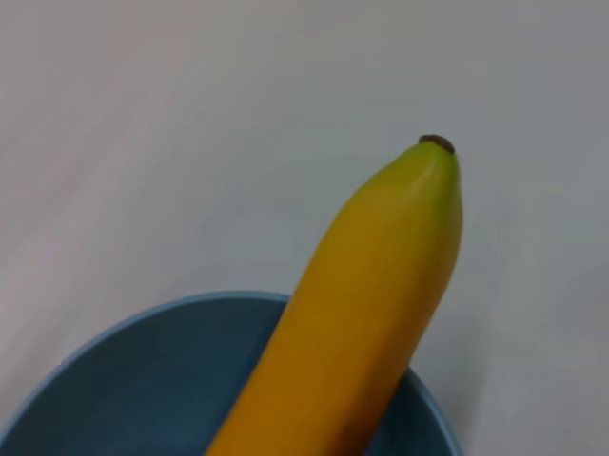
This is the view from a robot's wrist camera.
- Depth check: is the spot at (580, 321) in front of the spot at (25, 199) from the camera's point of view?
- yes
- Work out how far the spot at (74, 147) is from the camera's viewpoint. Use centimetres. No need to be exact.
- 38 centimeters
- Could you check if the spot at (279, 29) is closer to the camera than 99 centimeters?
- yes
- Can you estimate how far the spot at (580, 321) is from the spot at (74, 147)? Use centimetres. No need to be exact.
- 32 centimeters
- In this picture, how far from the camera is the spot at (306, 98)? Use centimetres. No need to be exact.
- 36 centimeters
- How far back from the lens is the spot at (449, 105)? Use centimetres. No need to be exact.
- 32 centimeters
